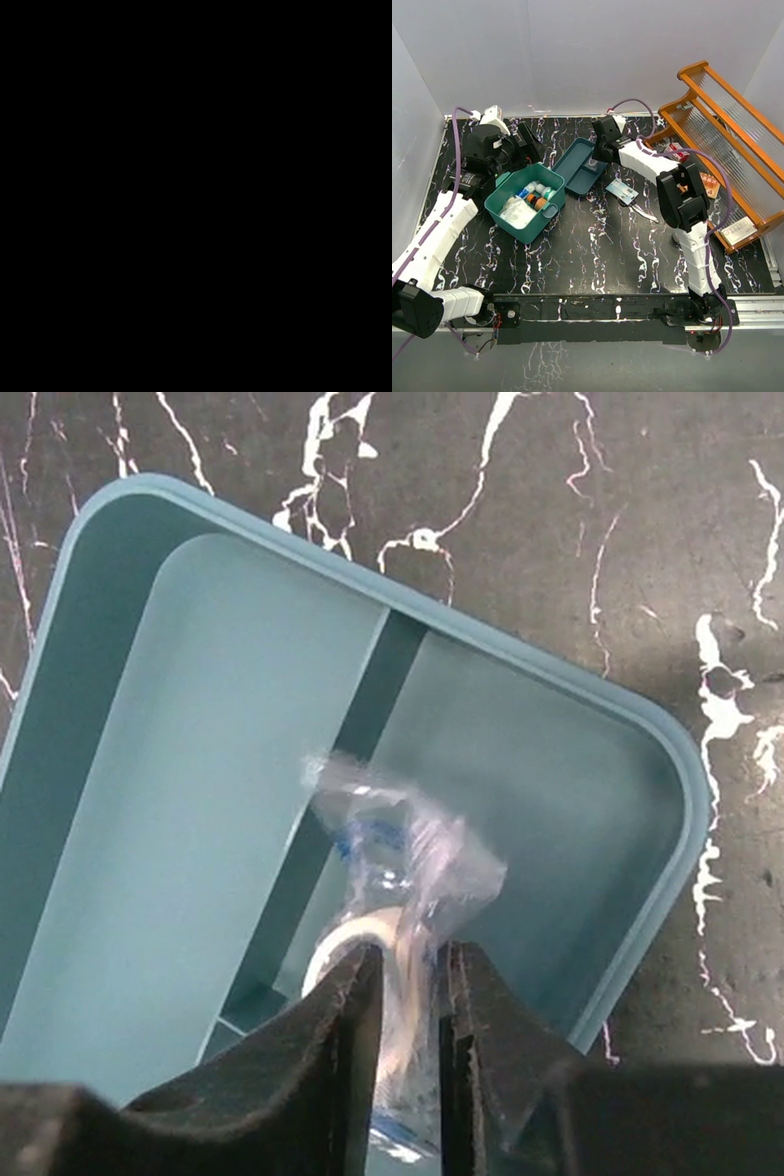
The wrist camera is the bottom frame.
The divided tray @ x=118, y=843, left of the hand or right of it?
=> I'm going with left.
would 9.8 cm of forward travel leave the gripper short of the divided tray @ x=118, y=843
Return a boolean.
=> False
